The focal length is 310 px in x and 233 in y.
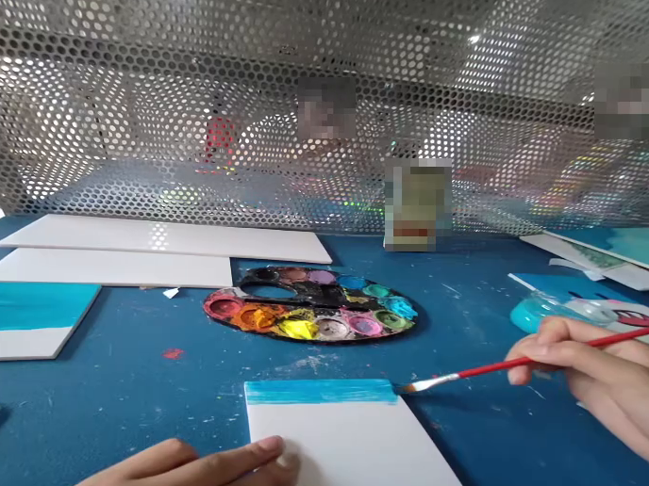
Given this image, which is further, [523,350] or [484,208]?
[484,208]

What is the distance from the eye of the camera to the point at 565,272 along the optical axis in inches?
22.20

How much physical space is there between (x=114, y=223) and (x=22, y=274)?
0.546ft

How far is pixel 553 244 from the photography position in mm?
656

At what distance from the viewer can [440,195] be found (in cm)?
56.4

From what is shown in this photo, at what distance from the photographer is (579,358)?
0.644 feet

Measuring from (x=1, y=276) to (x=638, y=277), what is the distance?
822 millimetres

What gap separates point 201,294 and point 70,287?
126mm

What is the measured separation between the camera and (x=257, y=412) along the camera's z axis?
0.172 meters

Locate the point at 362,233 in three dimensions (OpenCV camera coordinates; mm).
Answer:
(59, -19, 555)

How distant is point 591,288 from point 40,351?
66.1 centimetres

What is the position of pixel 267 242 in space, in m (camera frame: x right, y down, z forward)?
(-0.084, -0.002, 0.438)

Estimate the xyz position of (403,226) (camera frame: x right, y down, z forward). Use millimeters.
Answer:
(121, -32, 539)

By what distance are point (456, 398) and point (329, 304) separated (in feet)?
0.470

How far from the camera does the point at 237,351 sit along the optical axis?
0.734 ft

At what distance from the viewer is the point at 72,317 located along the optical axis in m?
0.211

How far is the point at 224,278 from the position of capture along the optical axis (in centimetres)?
32.3

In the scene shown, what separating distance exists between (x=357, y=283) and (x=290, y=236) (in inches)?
6.20

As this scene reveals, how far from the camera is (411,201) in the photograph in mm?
549
